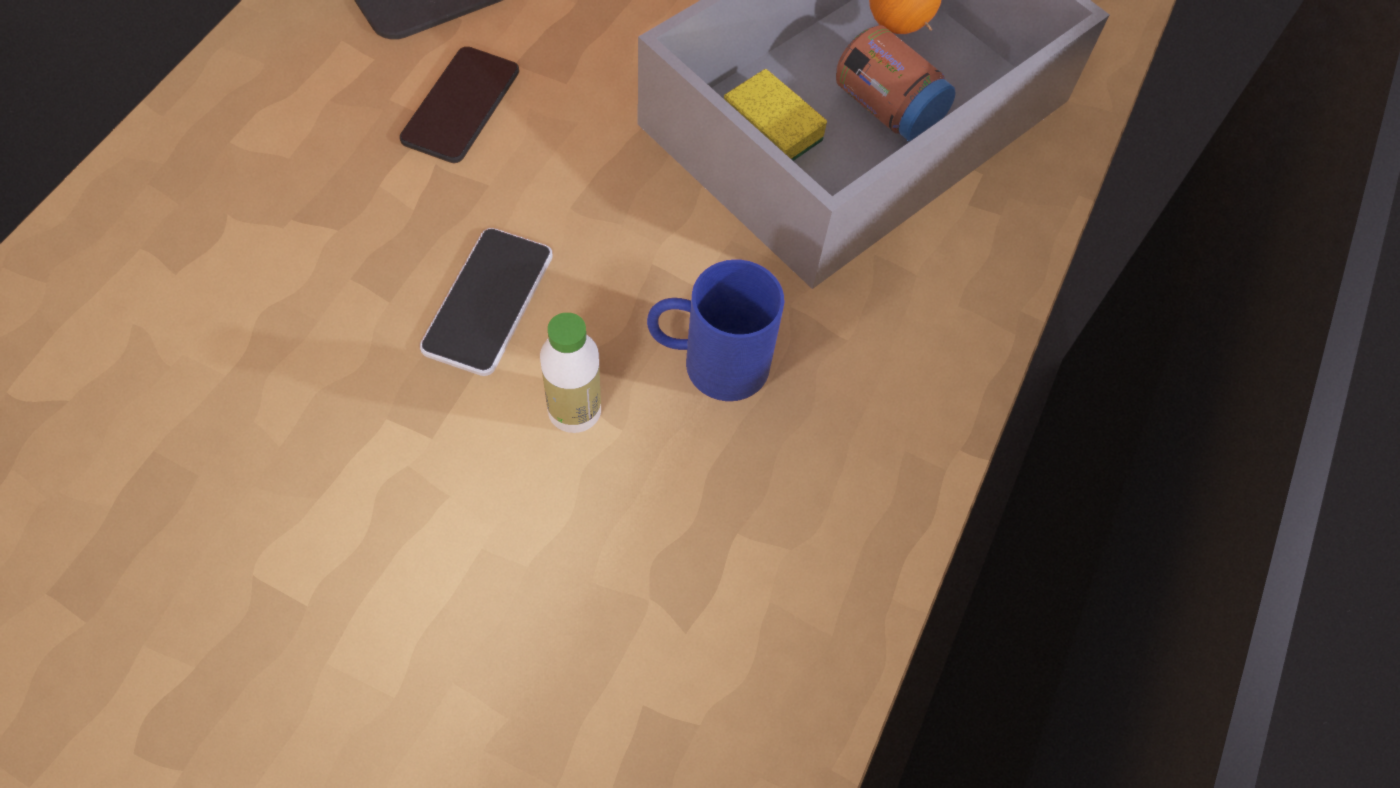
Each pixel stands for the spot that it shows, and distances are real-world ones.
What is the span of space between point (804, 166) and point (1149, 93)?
1629 mm

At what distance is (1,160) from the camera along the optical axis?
220.6 cm

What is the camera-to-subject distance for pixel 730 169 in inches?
41.87

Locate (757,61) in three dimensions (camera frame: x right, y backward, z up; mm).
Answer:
(61, -1205, 354)

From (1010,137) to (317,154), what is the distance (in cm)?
69.9

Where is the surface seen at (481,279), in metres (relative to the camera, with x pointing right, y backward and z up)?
(-0.203, -1.050, 0.106)

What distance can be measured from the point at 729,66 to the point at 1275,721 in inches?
55.14

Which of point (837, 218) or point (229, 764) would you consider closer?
point (229, 764)

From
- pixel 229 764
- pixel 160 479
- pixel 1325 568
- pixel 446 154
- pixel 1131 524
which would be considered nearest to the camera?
pixel 229 764

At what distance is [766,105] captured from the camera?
3.729 ft

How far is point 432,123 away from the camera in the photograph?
1.135 m

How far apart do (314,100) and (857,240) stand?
1.868ft

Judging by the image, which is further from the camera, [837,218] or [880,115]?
[880,115]

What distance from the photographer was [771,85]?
1150 millimetres

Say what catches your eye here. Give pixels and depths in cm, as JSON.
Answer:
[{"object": "phone", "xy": [459, 104], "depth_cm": 114.8}, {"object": "sponge", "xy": [778, 113], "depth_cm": 113.3}]

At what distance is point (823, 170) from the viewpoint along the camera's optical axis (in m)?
1.140

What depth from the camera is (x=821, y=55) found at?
1.214 meters

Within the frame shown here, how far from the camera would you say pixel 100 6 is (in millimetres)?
2410
